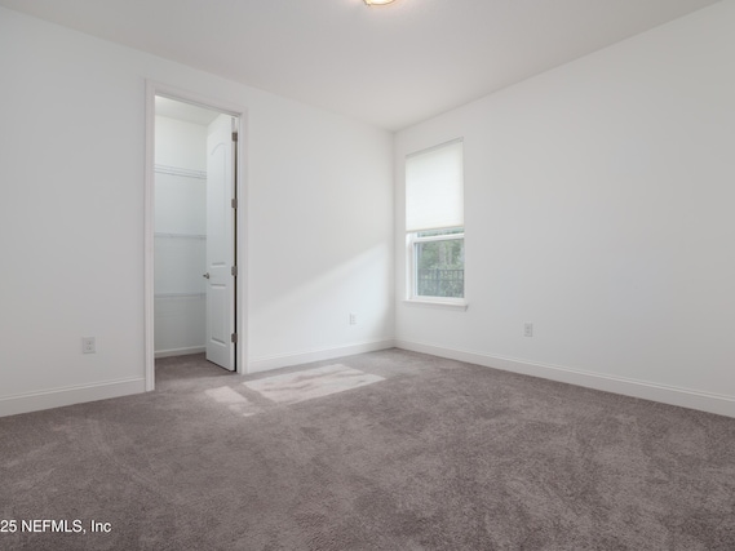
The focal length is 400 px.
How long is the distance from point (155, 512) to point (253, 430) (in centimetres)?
83

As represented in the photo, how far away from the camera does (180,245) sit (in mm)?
4849

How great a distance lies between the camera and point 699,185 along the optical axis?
8.44 ft

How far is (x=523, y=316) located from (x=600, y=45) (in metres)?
2.27

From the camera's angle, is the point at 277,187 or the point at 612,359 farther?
the point at 277,187

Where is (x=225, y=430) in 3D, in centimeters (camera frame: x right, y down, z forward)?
(-84, 92, 240)

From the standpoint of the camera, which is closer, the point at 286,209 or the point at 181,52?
the point at 181,52

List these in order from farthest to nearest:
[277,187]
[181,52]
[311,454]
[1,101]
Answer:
[277,187] → [181,52] → [1,101] → [311,454]

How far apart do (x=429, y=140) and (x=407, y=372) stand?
2595 millimetres

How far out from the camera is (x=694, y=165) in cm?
259

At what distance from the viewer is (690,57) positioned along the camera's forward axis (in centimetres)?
260

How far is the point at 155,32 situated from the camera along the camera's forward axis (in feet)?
9.58

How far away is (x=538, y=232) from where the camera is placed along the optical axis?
3510 millimetres

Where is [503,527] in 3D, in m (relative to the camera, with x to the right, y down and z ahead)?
(0.50, 0.92, 1.44)

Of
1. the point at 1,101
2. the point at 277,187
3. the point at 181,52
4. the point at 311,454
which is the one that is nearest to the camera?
the point at 311,454

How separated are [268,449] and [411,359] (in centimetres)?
236

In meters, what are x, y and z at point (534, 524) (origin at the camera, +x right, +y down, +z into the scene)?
(0.62, 0.92, 1.44)

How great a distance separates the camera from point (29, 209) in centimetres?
275

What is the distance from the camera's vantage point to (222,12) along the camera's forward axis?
106 inches

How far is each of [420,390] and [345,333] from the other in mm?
1524

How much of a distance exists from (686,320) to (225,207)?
12.9 ft

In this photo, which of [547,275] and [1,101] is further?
[547,275]

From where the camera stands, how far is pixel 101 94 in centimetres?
300
